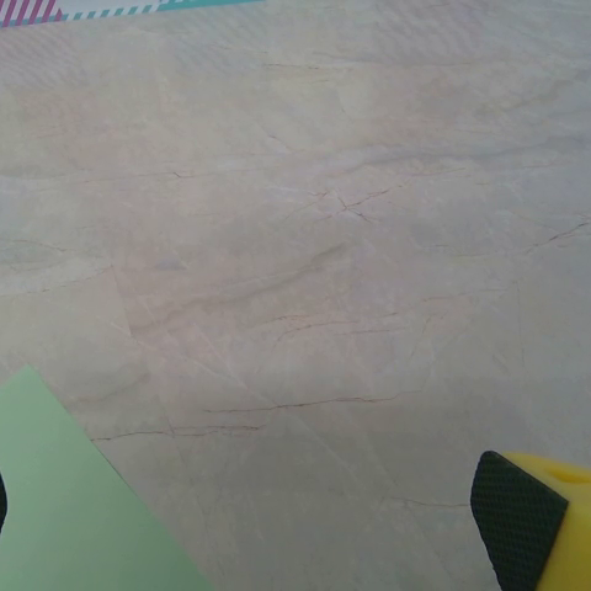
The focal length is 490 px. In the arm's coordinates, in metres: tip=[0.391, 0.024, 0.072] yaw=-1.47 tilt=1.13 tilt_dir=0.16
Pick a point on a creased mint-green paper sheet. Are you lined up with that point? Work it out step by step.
Creased mint-green paper sheet: pixel (79, 530)
Where the gripper would land if lowered straight down: (263, 547)
Error right in the picture ≈ -0.058 m
Error up in the picture ≈ 0.007 m
Picture right, in the arm's axes = (cos(yaw), sin(yaw)) = (cos(-1.47), sin(-1.47)) = (0.101, -0.995)
Picture up, in the arm's axes = (-sin(yaw), cos(yaw)) = (0.995, 0.101)
Move = error right * picture right + error up * picture up = -0.058 * (0.101, -0.995) + 0.007 * (0.995, 0.101) = (0.001, 0.058) m
Goal = tip + move = (0.391, 0.024) + (0.001, 0.058) = (0.392, 0.082) m
Distance to move = sqrt(0.001^2 + 0.058^2) = 0.058 m
Lined up (within 0.02 m)? 0.058 >= 0.02, so no
